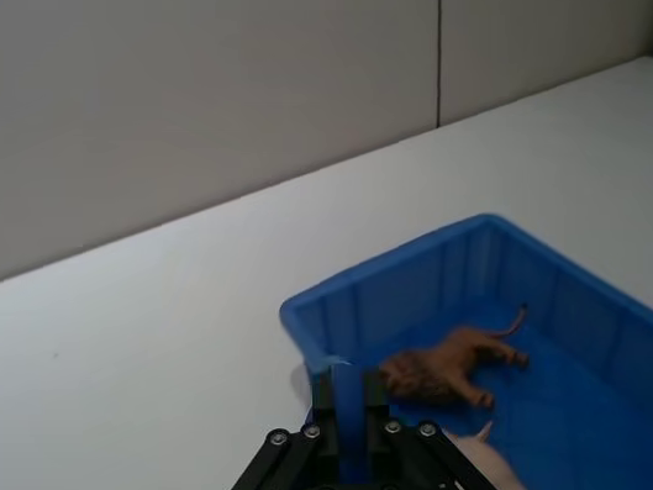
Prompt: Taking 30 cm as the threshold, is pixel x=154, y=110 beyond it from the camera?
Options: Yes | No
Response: Yes

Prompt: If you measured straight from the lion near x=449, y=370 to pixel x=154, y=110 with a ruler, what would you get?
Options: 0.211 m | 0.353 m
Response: 0.353 m

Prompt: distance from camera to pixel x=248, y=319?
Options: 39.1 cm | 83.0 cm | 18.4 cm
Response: 39.1 cm

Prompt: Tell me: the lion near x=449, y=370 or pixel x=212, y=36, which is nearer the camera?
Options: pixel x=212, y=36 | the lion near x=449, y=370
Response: the lion near x=449, y=370

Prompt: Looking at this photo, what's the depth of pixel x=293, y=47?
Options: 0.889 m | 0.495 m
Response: 0.495 m

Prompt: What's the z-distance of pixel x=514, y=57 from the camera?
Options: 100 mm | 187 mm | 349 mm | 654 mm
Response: 654 mm

